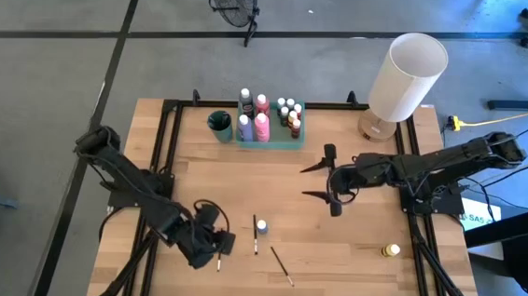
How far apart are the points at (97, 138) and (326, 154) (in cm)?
55.1
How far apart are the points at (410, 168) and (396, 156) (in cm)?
4.6
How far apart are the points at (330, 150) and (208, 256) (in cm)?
39.4
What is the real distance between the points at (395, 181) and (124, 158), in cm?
69.1
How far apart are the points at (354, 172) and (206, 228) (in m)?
0.41
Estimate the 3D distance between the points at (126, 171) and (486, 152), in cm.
80.0
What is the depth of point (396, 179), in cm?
72.2
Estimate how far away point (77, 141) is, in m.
0.68
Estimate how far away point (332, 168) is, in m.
0.79
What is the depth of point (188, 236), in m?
0.67
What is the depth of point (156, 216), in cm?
65.0
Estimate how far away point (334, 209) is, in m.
0.75
